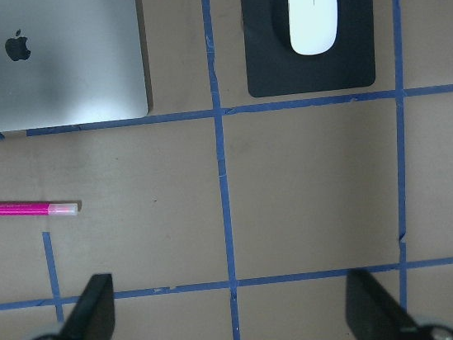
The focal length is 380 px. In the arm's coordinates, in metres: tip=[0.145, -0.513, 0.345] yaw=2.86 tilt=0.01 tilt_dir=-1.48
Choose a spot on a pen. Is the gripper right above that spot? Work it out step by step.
Pen: at (28, 210)
Spot straight below the gripper: (209, 163)
Gap right in the image ≈ -0.242 m
Gap up in the image ≈ -0.057 m
Image right, in the arm's axes = (cos(yaw), sin(yaw)) = (cos(2.86), sin(2.86)) = (-0.961, 0.278)
Image up, in the arm's axes = (-sin(yaw), cos(yaw)) = (-0.278, -0.961)
Move = gap right × image right + gap up × image up = -0.242 × (-0.961, 0.278) + (-0.057) × (-0.278, -0.961) = (0.248, -0.012) m
Goal = tip + move = (0.145, -0.513) + (0.248, -0.012) = (0.393, -0.525) m
Length of the move = √(0.248² + (-0.012)²) = 0.248 m
Lined up (within 0.02 m)? 0.248 ≥ 0.02, so no
